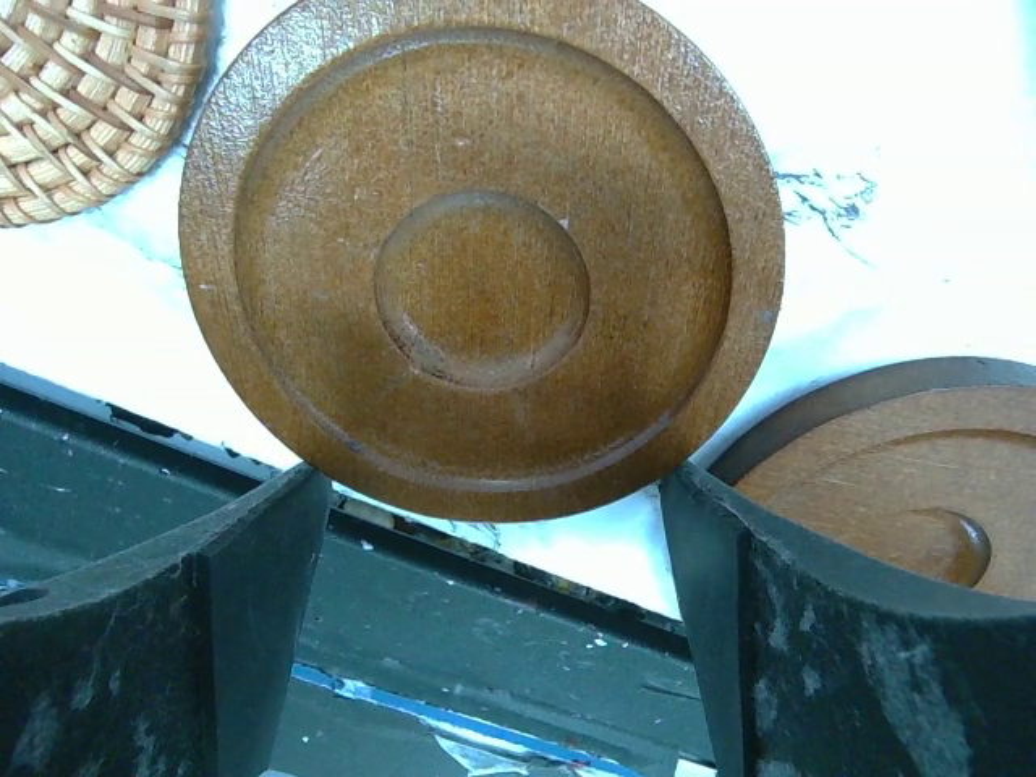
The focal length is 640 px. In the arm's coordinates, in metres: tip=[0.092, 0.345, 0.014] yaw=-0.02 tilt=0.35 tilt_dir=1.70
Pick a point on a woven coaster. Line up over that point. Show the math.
Woven coaster: pixel (99, 76)
Where the gripper would land: (498, 476)
Error right in the image: about -0.062 m
Error up in the image: about 0.087 m
Image right, in the arm's axes = (cos(yaw), sin(yaw)) = (cos(-0.02), sin(-0.02)) = (1.000, -0.020)
Image up, in the arm's axes = (-sin(yaw), cos(yaw)) = (0.020, 1.000)
Move = error right * image right + error up * image up = -0.062 * (1.000, -0.020) + 0.087 * (0.020, 1.000) = (-0.060, 0.088) m
New position = tip + move = (0.092, 0.345) + (-0.060, 0.088) = (0.032, 0.433) m
Length of the move = sqrt((-0.060)^2 + 0.088^2) = 0.107 m
Lined up to begin with (within 0.02 m)? 0.107 >= 0.02, so no
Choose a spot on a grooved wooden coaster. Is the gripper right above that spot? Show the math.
Grooved wooden coaster: pixel (483, 230)
Where the gripper would land: (498, 476)
Error right in the image: about 0.000 m
Error up in the image: about 0.059 m
Image right, in the arm's axes = (cos(yaw), sin(yaw)) = (cos(-0.02), sin(-0.02)) = (1.000, -0.020)
Image up, in the arm's axes = (-sin(yaw), cos(yaw)) = (0.020, 1.000)
Move = error right * image right + error up * image up = 0.000 * (1.000, -0.020) + 0.059 * (0.020, 1.000) = (0.001, 0.059) m
New position = tip + move = (0.092, 0.345) + (0.001, 0.059) = (0.093, 0.404) m
Length of the move = sqrt(0.001^2 + 0.059^2) = 0.059 m
Lined up (within 0.02 m)? 0.059 >= 0.02, so no
